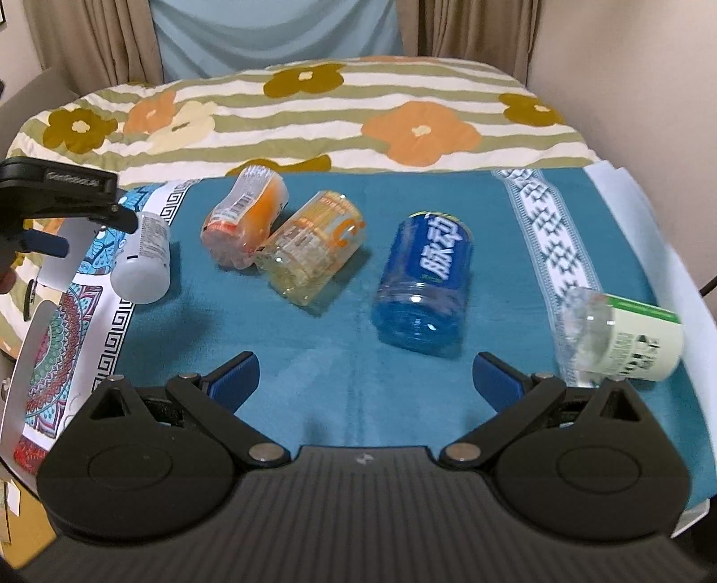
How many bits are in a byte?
Eight bits
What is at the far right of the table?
It is a clear plastic bottle lying on its side, with a white and green label.
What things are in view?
Several plastic bottles on a blue patterned cloth, a striped flowery bedspread, curtains, a dark gripper and part of another robot arm are in view.
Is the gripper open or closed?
It is open.
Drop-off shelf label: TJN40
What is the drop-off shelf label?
The drop-off shelf label is TJN40.
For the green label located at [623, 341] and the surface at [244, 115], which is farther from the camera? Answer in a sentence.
When the green label located at [623, 341] and the surface at [244, 115] are compared by camera distance, the farther is the surface at [244, 115].
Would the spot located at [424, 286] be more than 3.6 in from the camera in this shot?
Yes
